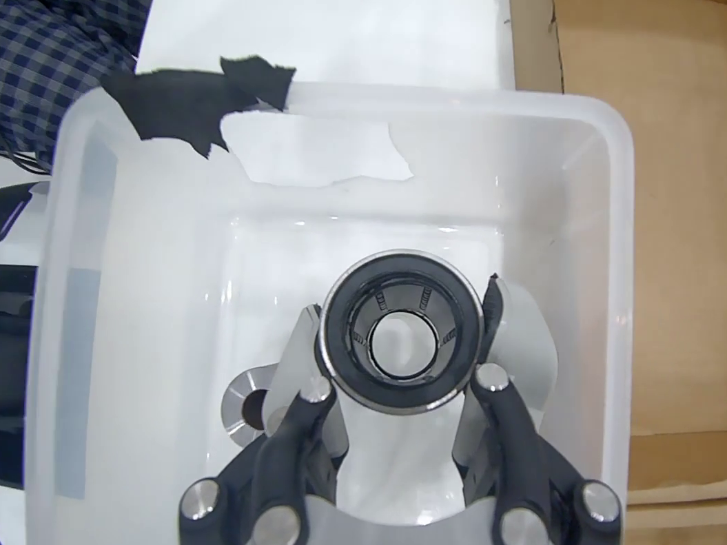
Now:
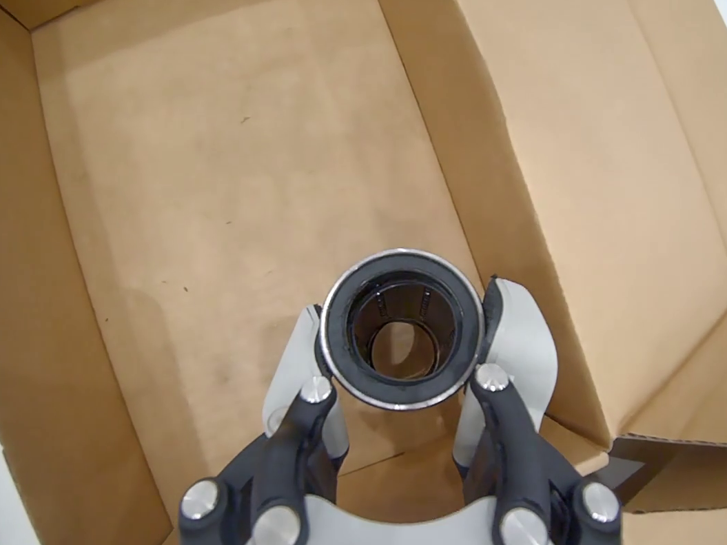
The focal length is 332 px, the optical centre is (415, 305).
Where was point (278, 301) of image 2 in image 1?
[673, 271]
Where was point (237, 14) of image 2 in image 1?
[684, 44]
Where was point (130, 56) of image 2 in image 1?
[599, 40]
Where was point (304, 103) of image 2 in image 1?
[722, 128]
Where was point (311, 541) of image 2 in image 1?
on the gripper
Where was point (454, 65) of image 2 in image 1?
out of view
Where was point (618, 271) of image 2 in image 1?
out of view
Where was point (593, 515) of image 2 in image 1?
on the gripper
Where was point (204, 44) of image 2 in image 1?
[657, 55]
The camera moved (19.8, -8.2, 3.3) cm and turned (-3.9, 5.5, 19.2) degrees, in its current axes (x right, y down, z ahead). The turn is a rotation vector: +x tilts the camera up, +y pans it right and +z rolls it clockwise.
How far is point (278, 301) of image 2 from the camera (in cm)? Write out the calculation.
Same point in image 1: (673, 271)
Lens distortion: too large to triangulate
Depth ≈ 17.6 cm
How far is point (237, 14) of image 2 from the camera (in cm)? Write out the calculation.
Same point in image 1: (684, 44)
Lens distortion: too large to triangulate
Depth ≈ 17.6 cm
